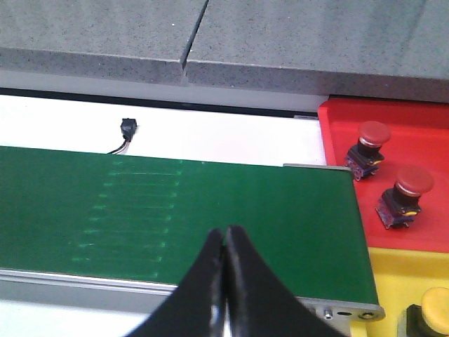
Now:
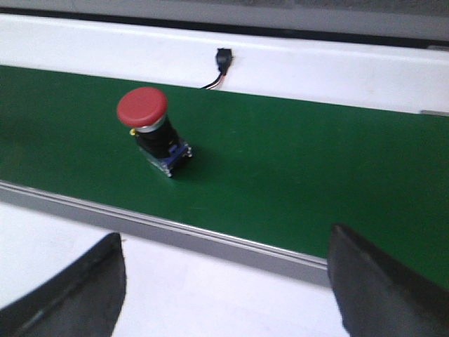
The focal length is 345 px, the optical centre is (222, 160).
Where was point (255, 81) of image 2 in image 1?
[158, 146]
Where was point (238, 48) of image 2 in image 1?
[142, 118]
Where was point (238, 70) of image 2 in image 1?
[141, 137]
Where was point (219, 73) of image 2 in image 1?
[124, 140]
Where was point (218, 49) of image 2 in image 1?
[123, 119]
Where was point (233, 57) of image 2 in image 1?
[138, 126]
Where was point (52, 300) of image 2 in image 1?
on the gripper
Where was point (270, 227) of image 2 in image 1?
[166, 268]
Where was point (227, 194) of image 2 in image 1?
[129, 244]
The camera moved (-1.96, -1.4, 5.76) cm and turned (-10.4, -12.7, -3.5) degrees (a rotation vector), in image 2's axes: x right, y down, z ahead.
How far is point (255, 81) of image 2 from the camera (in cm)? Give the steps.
Match in image 1: (158, 146)
Lens distortion: small
With the camera's turn undone = (158, 146) rotated by (10.4, 12.7, 3.5) degrees = (238, 81)
Disparity in x = 238 - 255 = -17 px
Pixels from centre = 238 - 222 = 16 px
Depth = (focal length · move right - pixels from centre · move ahead) / disparity = (345 · (-1.96) - 16 · 5.76) / (-17) = (-676.2 - 92.16) / (-17) = -768.36 / (-17) = 45.2 cm
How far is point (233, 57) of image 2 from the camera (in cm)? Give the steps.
Match in image 1: (138, 126)
Lens distortion: small
With the camera's turn undone = (138, 126) rotated by (10.4, 12.7, 3.5) degrees = (219, 60)
Disparity in x = 219 - 233 = -14 px
Pixels from centre = 219 - 222 = -3 px
Depth = (focal length · move right - pixels from centre · move ahead) / disparity = (345 · (-1.96) - (-3) · 5.76) / (-14) = (-676.2 - (-17.28)) / (-14) = -658.92 / (-14) = 47.1 cm
